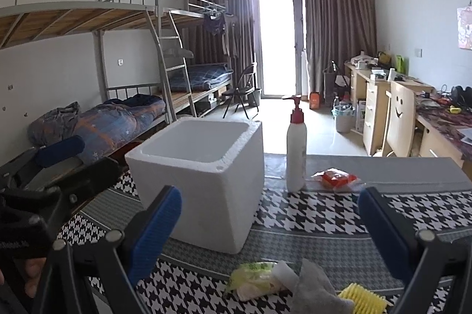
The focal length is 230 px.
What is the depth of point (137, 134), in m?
1.539
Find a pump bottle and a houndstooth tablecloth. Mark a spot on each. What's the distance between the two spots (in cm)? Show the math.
Pump bottle: at (295, 148), depth ≈ 42.2 cm
Houndstooth tablecloth: at (317, 216), depth ≈ 37.9 cm
Gap across the image ≈ 12.7 cm
Depth gap = 42.2 − 37.9 = 4.3 cm
Total distance = √(gap across the image² + depth gap²) = √(12.7² + 4.3²) = 13.4 cm
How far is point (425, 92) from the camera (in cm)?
114.4
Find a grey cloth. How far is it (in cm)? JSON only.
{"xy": [317, 305], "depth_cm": 18.8}
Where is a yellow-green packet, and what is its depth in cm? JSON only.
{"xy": [256, 277], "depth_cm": 24.2}
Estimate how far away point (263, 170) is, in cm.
42.3
